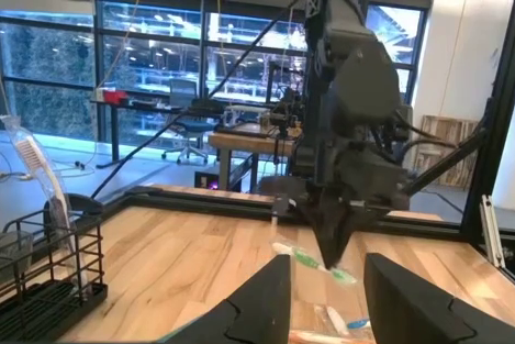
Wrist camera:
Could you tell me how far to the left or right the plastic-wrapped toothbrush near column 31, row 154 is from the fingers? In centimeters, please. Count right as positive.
-26.7
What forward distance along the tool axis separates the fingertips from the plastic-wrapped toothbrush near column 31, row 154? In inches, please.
9.2
